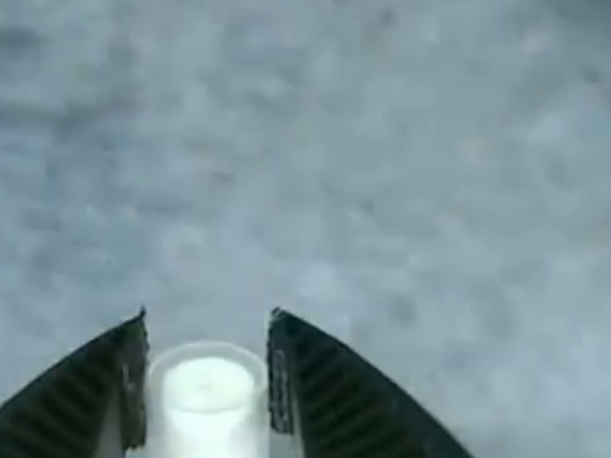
What's the distance from my viewpoint to pixel [601, 274]? Reply in plain English.
Pixel [601, 274] is at a depth of 0.155 meters.

In this picture, how far from the camera is pixel [299, 110]? Reply in plain English.
Along the camera's viewing axis, pixel [299, 110] is 0.143 meters out.

Tell me the distance from the viewpoint to pixel [592, 374]. Reply in plain English.
Measured from the camera, pixel [592, 374] is 0.160 meters away.

